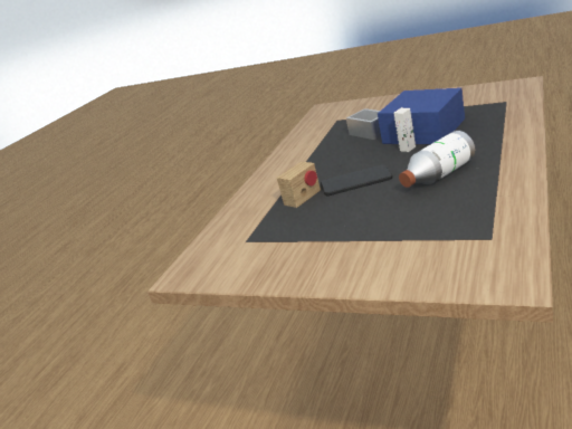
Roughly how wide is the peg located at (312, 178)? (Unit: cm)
3.2 cm
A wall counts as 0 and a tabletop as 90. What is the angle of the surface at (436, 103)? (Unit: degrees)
89°
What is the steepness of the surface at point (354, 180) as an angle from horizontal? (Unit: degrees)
2°
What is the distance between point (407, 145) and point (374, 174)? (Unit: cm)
13.1 cm
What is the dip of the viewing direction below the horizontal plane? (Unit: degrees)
27°
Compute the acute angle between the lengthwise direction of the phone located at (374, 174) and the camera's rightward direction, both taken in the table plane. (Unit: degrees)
5°
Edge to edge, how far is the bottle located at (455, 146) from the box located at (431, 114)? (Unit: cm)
7.9 cm
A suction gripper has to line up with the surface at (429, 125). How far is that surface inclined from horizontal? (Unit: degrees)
90°
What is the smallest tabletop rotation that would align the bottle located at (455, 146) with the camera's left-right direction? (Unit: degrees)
36°
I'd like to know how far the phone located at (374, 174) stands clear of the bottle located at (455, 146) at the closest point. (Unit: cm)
5.1 cm
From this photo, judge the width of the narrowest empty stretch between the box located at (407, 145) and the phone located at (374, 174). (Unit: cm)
8.2 cm
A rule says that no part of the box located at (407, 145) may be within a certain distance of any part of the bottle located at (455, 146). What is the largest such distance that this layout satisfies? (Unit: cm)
10.5 cm
